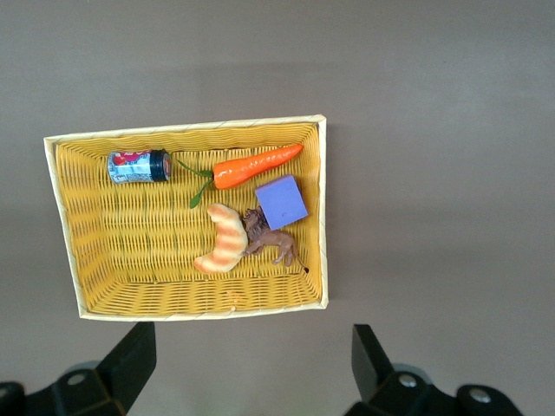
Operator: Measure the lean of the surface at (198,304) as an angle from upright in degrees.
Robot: roughly 27 deg
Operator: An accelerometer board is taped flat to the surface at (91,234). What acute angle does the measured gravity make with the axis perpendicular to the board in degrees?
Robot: roughly 69 deg
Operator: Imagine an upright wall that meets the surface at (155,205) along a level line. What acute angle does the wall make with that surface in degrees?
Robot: roughly 90 deg
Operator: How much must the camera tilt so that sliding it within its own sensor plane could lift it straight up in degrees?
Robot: roughly 79 deg
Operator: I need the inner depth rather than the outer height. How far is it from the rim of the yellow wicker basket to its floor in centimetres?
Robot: roughly 6 cm
